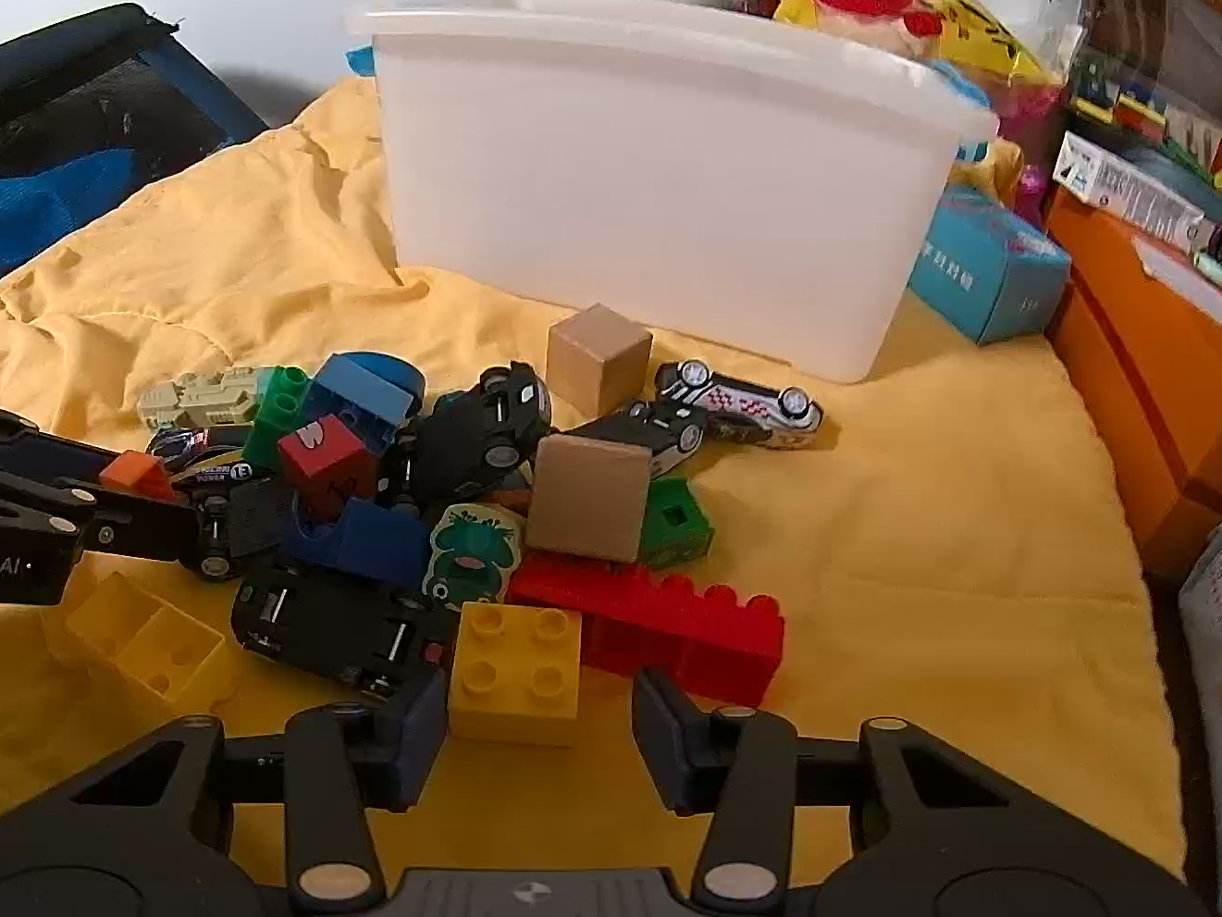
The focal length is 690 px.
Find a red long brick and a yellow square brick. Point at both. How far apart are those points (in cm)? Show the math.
Red long brick: at (662, 629), depth ≈ 17.2 cm
Yellow square brick: at (519, 671), depth ≈ 16.7 cm
Gap in the image plane ≈ 3.7 cm
Depth gap = 17.2 - 16.7 = 0.5 cm
Total distance = √(gap in the image plane² + depth gap²) = √(3.7² + 0.5²) = 3.7 cm
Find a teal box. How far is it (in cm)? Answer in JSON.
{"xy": [986, 264], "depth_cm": 31.6}
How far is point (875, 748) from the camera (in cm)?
8.0
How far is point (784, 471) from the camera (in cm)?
24.4
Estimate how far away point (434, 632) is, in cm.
17.7
